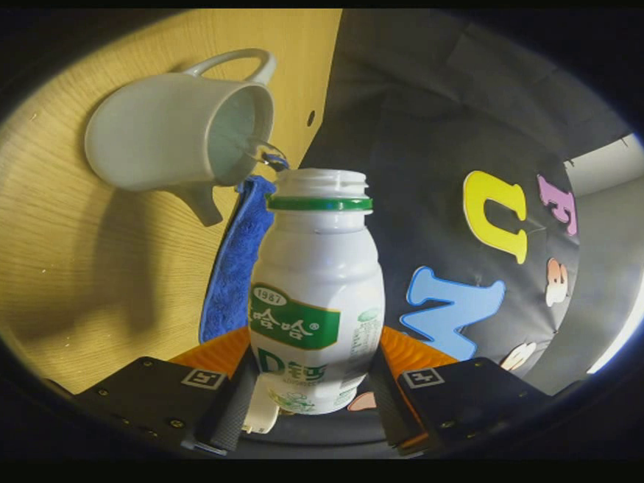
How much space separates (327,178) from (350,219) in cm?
1.9

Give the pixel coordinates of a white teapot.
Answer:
(173, 142)

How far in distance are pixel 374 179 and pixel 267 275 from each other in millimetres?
532

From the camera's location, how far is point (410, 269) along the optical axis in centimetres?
51.5

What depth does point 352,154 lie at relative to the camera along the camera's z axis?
0.569 metres

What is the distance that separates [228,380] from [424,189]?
624 millimetres

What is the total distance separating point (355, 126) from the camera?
0.588 m

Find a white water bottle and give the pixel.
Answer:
(316, 293)

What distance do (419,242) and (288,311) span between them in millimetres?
517

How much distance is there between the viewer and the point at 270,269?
82 millimetres

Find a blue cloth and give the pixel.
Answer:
[235,263]

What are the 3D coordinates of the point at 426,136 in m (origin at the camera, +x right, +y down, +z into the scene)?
(0.346, -0.382, 0.567)

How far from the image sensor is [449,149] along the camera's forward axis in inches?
22.14

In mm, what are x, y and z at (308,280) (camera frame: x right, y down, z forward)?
(-5, 15, 78)

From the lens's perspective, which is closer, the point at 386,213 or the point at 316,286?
the point at 316,286

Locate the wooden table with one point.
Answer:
(70, 278)

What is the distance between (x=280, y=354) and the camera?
0.085 meters

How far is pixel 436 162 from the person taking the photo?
57.0 cm

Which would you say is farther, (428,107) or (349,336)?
(428,107)

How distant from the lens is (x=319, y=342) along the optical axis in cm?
7.9
